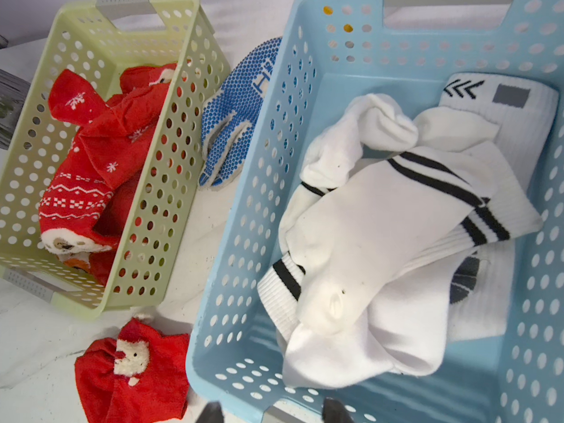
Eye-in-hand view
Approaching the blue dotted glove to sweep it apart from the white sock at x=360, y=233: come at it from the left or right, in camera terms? Right
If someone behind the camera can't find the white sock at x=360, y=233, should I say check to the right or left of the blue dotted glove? Right
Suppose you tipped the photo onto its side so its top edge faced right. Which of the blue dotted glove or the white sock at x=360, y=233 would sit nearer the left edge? The white sock
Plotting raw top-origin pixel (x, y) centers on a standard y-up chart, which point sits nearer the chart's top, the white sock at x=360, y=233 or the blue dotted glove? The white sock
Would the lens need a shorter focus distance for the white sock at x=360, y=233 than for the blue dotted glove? Yes
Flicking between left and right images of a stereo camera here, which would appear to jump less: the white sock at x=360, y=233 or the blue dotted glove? The blue dotted glove
